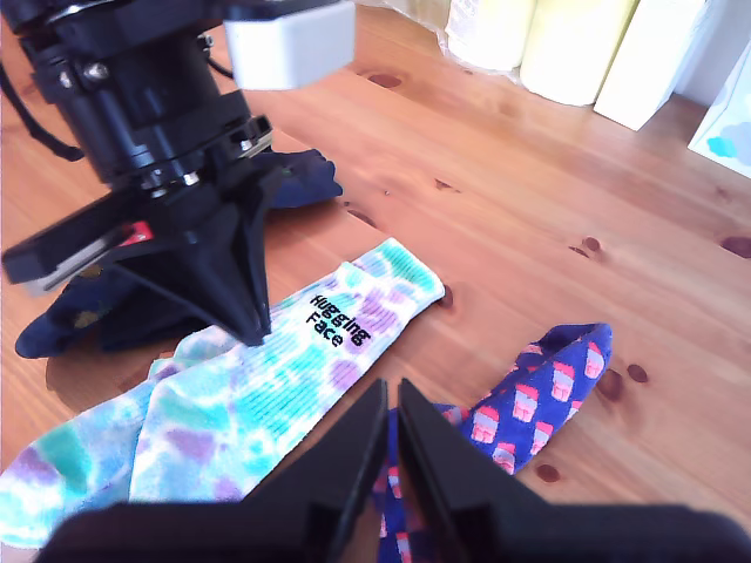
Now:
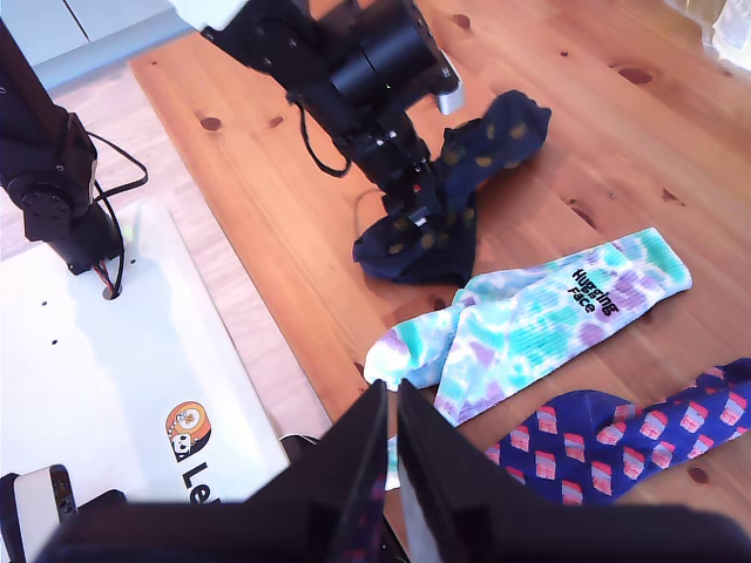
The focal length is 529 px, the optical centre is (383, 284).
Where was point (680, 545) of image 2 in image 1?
on the gripper
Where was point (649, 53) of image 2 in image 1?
[394, 61]
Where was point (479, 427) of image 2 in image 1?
hidden
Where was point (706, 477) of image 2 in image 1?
[556, 473]
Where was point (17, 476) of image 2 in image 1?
out of view
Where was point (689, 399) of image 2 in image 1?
[514, 383]
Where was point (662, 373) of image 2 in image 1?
[479, 365]
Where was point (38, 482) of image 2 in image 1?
out of view
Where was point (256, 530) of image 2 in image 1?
on the gripper
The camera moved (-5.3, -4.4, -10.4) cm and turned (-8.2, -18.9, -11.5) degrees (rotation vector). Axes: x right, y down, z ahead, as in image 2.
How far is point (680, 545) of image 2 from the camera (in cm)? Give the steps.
In image 1: it moves with the camera, so can't triangulate
Depth by eye ~ 5.2 cm
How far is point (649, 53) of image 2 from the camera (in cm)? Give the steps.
In image 1: (394, 61)
Lens distortion: small
With the camera's turn undone = (394, 61) rotated by (8.2, 18.9, 11.5) degrees = (646, -31)
Shift in y = -31 - 53 = -84 px
Pixels from centre = -31 - 284 = -315 px
Depth = (focal length * move down - pixels from centre * move ahead) / shift = (529 * (-4.4) - (-315) * (-10.4)) / (-84) = (-2327.6 - 3276) / (-84) = -5603.6 / (-84) = 66.7 cm
